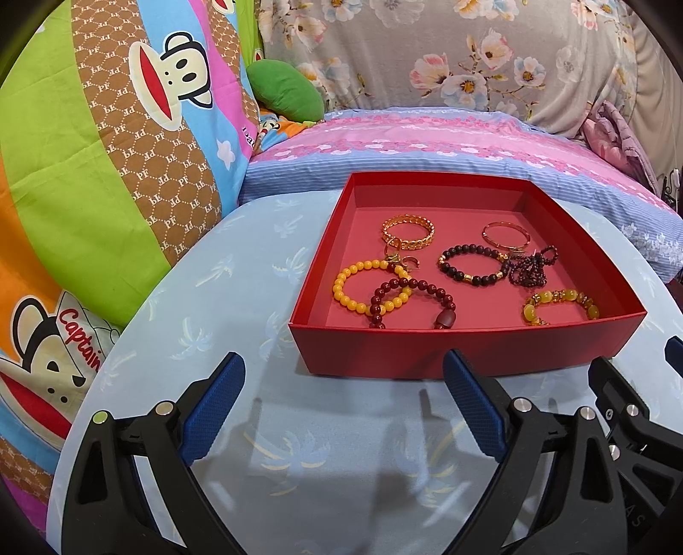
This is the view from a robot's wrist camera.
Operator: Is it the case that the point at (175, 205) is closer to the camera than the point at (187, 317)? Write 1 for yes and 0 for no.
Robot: 0
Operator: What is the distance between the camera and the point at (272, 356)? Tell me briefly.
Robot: 6.8 in or so.
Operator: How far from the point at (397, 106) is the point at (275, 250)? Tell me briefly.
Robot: Just about 41.8 in.
